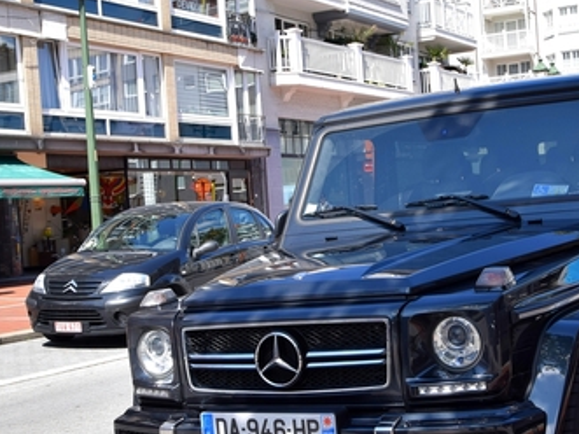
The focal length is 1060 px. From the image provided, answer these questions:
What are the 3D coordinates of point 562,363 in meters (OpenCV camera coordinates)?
(0.96, 0.51, 3.66)

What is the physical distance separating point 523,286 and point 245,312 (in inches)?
40.0

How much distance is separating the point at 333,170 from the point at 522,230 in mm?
1219

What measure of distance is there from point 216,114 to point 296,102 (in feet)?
13.2

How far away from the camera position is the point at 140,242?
535 inches

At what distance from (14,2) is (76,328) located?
14317 mm

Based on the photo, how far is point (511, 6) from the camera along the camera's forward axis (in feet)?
208

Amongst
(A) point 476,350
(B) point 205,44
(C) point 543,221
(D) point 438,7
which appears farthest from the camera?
(D) point 438,7

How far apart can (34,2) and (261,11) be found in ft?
32.0

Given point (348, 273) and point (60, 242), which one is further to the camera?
point (60, 242)

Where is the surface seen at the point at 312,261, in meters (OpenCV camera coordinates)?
(0.09, 0.19, 4.40)

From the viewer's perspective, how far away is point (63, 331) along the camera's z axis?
42.2 feet

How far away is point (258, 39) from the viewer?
33.4 metres

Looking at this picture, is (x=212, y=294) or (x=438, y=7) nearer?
(x=212, y=294)

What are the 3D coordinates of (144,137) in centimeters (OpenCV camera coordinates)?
(-388, -213, 2893)

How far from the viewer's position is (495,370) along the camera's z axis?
11.5 feet

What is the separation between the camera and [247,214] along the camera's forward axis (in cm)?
1472

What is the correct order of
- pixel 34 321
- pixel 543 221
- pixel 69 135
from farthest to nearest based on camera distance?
1. pixel 69 135
2. pixel 34 321
3. pixel 543 221

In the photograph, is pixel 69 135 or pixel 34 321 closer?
pixel 34 321

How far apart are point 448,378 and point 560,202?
1.48m

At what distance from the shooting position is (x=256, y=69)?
33.1m

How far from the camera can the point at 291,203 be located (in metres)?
5.48

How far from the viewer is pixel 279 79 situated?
33.3m
